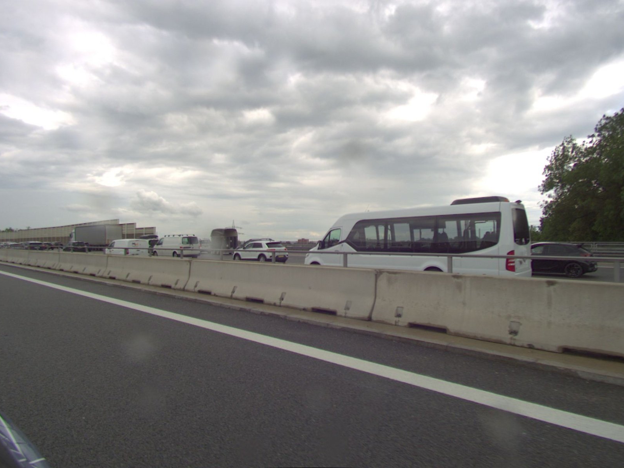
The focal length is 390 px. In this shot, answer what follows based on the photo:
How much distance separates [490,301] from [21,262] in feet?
87.8

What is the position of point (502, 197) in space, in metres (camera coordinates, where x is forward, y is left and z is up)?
(11.09, -5.44, 1.01)

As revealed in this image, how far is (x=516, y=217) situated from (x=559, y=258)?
496 cm

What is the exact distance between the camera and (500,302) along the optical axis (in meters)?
5.12

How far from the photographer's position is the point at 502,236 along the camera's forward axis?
10.9 metres

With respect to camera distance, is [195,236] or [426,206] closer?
[426,206]

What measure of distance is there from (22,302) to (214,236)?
1245 inches

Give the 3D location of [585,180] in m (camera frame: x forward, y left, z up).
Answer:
(43.55, -30.82, 5.80)

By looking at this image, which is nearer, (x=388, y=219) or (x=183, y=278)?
(x=183, y=278)

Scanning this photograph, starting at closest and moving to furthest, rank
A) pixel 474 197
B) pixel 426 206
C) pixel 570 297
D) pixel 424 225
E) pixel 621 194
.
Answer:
pixel 570 297 < pixel 474 197 < pixel 426 206 < pixel 424 225 < pixel 621 194

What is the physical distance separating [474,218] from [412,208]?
211cm

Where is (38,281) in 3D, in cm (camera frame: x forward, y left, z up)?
(1453, 1019, -172)

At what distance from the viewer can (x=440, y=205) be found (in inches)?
480

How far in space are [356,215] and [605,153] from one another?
1558 inches

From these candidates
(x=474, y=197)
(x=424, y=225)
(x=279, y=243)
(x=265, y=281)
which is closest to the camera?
(x=265, y=281)

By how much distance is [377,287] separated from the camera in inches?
254

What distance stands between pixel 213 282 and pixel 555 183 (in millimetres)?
55936

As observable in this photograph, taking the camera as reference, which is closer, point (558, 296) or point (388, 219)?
point (558, 296)

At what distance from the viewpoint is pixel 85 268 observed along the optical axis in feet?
52.1

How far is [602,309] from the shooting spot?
14.4 feet

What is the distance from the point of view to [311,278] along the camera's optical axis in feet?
24.4

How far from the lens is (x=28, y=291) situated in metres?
11.6

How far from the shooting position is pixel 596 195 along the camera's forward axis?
160ft
